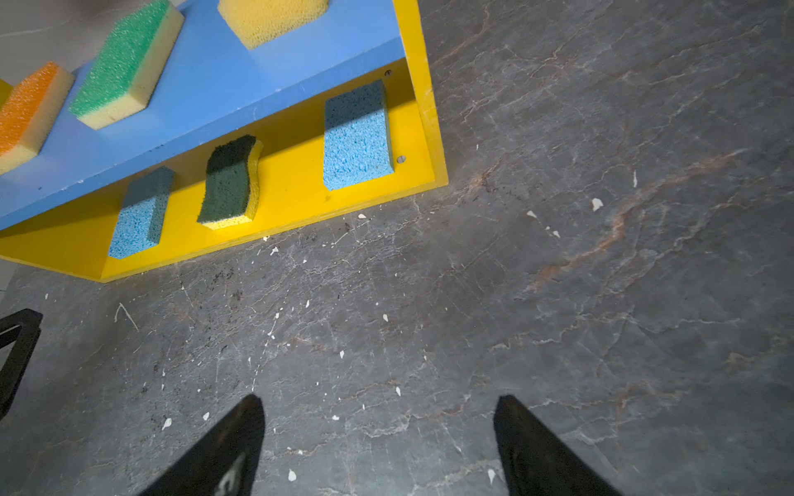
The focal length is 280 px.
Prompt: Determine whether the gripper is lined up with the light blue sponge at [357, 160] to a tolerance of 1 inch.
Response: no

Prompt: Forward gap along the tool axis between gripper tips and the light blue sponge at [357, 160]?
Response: 9.4 inches

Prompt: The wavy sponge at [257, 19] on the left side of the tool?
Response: yes

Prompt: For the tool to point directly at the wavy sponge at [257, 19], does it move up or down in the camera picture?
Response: up

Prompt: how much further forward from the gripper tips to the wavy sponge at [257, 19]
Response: 6.8 inches

